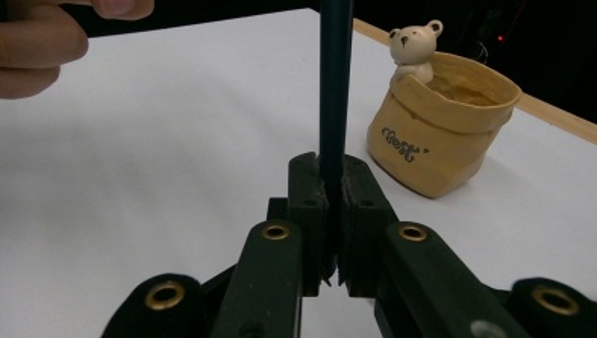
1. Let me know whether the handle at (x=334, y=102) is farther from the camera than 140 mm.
no
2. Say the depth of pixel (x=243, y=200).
221 mm
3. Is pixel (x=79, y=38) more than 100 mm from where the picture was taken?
yes
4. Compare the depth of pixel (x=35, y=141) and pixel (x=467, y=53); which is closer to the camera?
pixel (x=35, y=141)
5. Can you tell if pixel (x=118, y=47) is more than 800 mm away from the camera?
no
